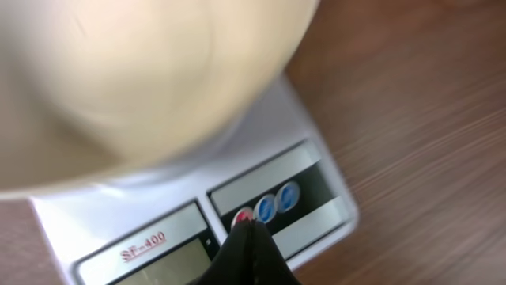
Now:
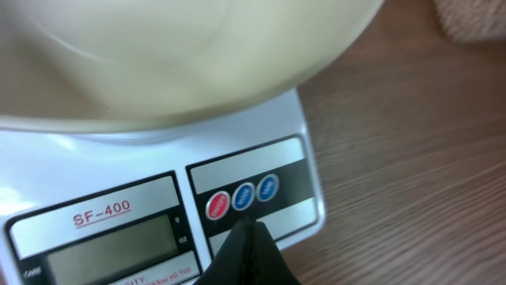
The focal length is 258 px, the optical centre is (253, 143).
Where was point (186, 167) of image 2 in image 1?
[207, 192]
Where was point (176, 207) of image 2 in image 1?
[205, 230]
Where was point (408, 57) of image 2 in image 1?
[418, 29]
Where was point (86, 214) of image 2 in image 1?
[130, 249]
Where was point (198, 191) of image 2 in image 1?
[221, 213]
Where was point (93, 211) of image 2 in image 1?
[136, 246]
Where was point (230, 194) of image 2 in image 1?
[252, 209]
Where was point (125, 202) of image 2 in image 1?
[160, 233]
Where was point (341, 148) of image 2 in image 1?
[362, 141]
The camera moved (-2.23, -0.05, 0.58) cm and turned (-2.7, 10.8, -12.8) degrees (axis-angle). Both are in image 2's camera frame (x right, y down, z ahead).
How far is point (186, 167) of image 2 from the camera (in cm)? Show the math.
Same point in image 1: (207, 192)
Lens distortion: small
Without the rotation = (207, 192) rotated by (2.7, -10.8, 12.8) degrees = (146, 164)
Shift in x = 146 - 186 = -40 px
Pixels from centre = 146 - 253 = -107 px
Depth = (focal length * move right - pixels from centre * move ahead) / shift = (258 * (-2.23) - (-107) * 0.58) / (-40) = (-575.34 - (-62.06)) / (-40) = -513.28 / (-40) = 12.8 cm
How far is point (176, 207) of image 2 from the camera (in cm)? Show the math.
Same point in image 1: (205, 230)
Lens distortion: small
Without the rotation = (205, 230) rotated by (2.7, -10.8, 12.8) degrees = (136, 203)
Shift in x = 136 - 176 = -40 px
Pixels from centre = 136 - 253 = -117 px
Depth = (focal length * move right - pixels from centre * move ahead) / shift = (258 * (-2.23) - (-117) * 0.58) / (-40) = (-575.34 - (-67.86)) / (-40) = -507.48 / (-40) = 12.7 cm
